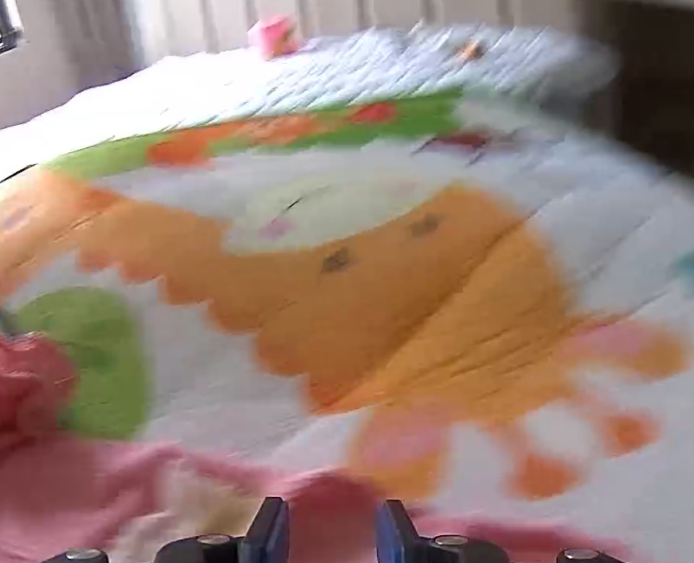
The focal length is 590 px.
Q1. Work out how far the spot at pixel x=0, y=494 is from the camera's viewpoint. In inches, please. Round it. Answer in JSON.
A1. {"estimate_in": 8}

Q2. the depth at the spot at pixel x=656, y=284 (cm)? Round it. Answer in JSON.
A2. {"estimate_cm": 29}

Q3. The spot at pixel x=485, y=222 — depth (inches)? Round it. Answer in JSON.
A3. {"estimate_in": 13}

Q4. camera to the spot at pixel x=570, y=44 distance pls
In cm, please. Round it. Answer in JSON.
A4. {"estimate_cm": 103}

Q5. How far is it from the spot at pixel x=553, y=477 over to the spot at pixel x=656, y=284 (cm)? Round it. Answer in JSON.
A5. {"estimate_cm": 14}

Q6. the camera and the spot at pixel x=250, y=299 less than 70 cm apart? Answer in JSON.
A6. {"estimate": true}

